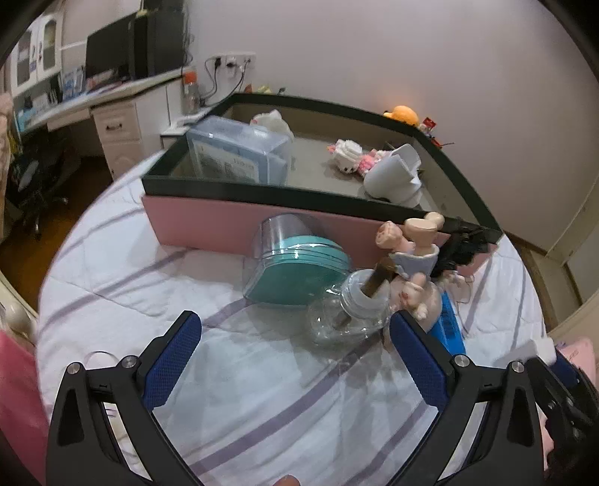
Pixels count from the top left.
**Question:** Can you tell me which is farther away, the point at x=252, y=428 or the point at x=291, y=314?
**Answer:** point at x=291, y=314

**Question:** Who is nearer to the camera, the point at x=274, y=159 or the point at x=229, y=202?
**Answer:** point at x=229, y=202

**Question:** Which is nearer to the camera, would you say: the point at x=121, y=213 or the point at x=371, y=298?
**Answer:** point at x=371, y=298

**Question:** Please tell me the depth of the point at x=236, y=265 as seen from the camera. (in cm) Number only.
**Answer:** 15.4

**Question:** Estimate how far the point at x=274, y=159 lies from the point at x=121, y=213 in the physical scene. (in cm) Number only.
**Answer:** 15.0

